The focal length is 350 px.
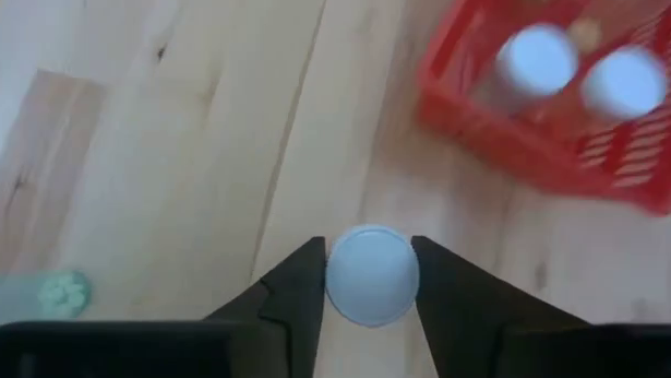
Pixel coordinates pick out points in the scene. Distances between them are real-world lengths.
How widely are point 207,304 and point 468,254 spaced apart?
13.2cm

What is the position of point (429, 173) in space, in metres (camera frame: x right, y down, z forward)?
(0.050, -0.008, 0.190)

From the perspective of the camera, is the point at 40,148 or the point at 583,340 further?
the point at 40,148

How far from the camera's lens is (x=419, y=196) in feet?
0.612

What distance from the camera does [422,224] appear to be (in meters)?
0.184

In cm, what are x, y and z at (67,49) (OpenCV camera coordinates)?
(-14.1, -7.3, 18.4)

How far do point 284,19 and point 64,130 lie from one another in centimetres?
12.8

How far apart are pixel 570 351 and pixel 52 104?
22.8 cm

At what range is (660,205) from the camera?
0.133 meters

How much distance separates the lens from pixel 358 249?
9.5 centimetres

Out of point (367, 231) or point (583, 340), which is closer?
point (583, 340)

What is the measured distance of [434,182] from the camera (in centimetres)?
18.9

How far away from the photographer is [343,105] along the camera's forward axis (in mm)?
191

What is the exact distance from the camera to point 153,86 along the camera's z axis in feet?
0.603

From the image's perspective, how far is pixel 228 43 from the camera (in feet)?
0.628

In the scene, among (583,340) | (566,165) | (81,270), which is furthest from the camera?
(81,270)

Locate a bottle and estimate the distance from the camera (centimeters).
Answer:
(372,275), 9.4 centimeters

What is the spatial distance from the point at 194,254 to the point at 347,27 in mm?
146
